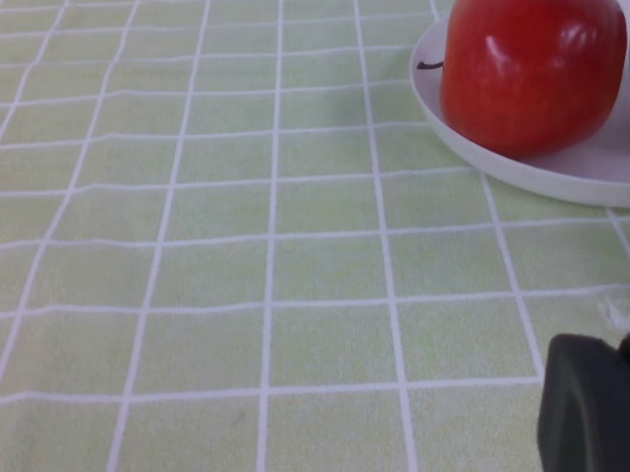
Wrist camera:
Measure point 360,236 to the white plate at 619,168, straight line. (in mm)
Approximately 123mm.
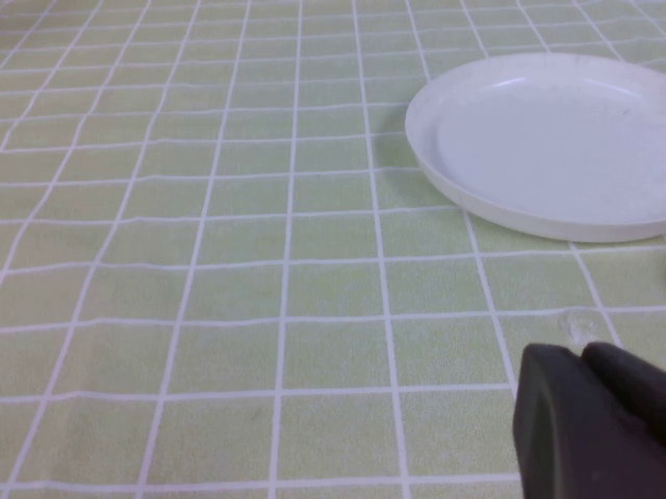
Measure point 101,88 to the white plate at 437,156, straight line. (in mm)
Approximately 263mm.
